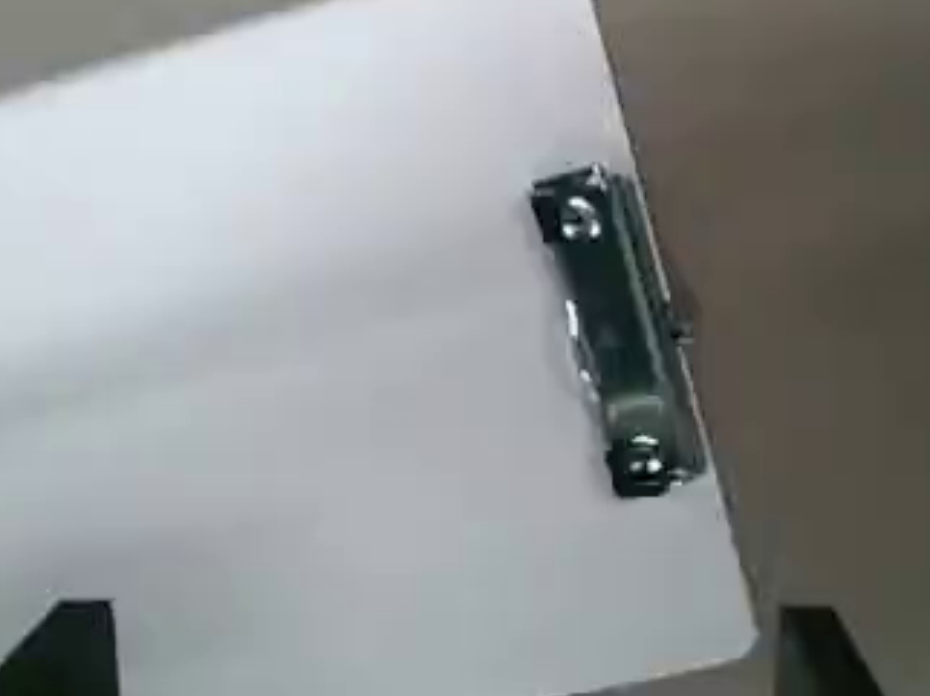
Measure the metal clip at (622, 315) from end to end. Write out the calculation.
Actual span ≈ 9.6 cm
Opposite edges: (581, 170), (672, 489)
Span in the image = √((672 − 581)² + (489 − 170)²) = 332 px
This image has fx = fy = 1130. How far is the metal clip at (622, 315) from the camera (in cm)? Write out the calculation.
Depth = focal length × actual span / span in the image = 1130 × 9.6 / 332 = 32.7 cm
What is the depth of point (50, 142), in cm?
31.4
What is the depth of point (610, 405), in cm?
31.5
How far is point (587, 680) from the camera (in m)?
0.35
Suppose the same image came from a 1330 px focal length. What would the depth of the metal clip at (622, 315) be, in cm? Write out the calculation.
Depth = focal length × actual span / span in the image = 1330 × 9.6 / 332 = 38.5 cm
